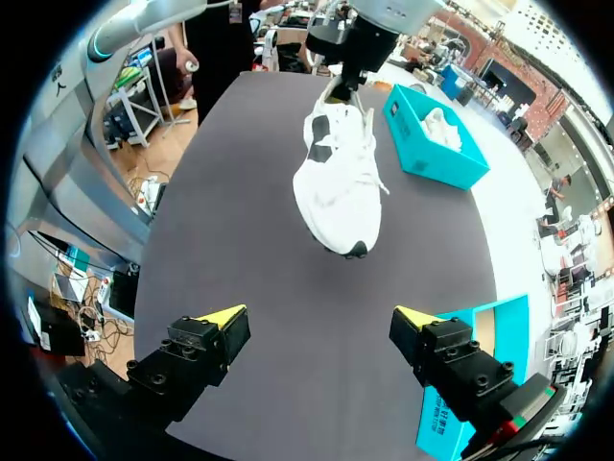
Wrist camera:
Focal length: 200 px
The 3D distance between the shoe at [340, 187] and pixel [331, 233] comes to 0.05 m.
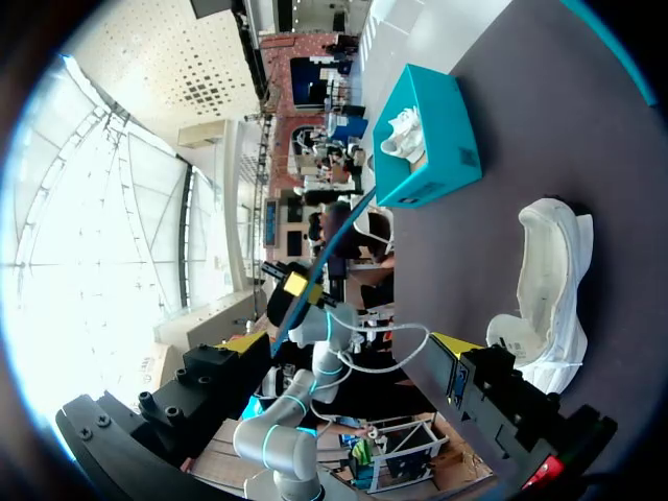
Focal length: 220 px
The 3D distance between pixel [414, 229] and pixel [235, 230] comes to 7.64 m.
